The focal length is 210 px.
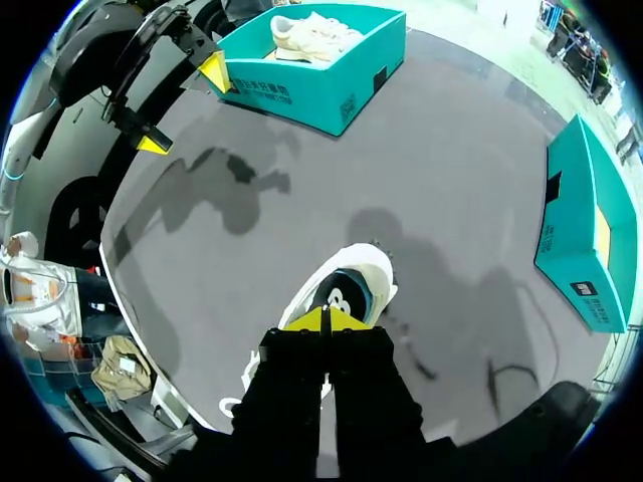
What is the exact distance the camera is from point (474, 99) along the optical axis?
0.989 ft

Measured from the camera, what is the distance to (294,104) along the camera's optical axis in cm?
30.3

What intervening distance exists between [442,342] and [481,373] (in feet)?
0.339

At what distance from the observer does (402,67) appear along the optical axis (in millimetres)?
349

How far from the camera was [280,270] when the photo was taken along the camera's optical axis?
297 millimetres

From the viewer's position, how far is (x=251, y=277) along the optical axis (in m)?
0.303

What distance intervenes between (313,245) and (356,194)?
95mm

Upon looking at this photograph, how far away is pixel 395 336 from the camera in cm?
24.9

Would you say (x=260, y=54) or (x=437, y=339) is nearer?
(x=437, y=339)

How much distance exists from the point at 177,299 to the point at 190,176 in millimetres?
257

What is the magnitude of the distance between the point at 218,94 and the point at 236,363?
0.589 m

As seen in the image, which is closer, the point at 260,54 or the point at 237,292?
the point at 237,292

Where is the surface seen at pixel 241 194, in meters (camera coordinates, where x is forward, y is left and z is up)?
(0.339, 0.144, 0.063)

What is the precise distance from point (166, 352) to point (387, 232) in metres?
0.497

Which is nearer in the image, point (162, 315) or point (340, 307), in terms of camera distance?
point (340, 307)

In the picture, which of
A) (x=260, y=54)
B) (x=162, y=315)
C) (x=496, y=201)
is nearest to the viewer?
(x=496, y=201)

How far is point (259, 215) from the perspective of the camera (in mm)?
323

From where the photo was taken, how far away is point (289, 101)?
300 millimetres

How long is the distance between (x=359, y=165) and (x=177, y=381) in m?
0.560

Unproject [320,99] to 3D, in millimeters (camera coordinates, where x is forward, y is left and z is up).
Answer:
(259, 7, 185)

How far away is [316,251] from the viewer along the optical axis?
0.965ft

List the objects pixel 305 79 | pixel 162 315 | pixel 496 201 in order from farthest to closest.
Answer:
pixel 162 315 → pixel 496 201 → pixel 305 79

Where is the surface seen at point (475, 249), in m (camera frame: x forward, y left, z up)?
(0.251, -0.215, -0.026)
